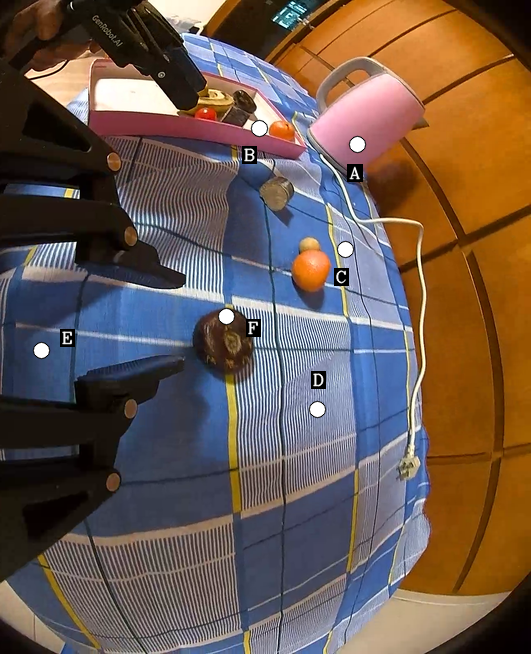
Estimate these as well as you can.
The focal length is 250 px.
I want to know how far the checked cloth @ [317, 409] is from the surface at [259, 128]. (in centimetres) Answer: It comes to 39.2 cm.
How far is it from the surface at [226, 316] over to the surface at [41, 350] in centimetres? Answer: ~12.4 cm
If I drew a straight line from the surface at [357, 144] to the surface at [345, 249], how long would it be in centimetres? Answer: Around 23.4 cm.
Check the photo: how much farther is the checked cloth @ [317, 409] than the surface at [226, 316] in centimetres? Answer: Around 4.9 cm, I think.
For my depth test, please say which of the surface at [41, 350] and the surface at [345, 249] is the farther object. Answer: The more distant is the surface at [345, 249].
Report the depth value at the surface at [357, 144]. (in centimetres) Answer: That's 33.8 cm.
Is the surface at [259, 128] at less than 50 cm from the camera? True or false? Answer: true
